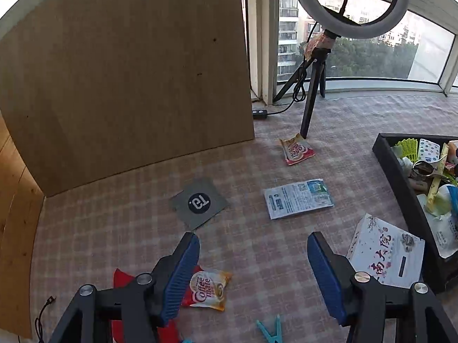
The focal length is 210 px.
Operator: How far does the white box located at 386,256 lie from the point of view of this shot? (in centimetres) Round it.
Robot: 24 centimetres
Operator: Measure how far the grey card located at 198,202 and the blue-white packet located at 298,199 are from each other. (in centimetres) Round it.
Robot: 16 centimetres
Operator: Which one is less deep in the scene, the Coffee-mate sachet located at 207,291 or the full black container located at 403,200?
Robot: the Coffee-mate sachet
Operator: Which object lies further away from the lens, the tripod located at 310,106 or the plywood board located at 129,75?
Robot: the tripod
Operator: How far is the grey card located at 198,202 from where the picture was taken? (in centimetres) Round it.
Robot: 34 centimetres
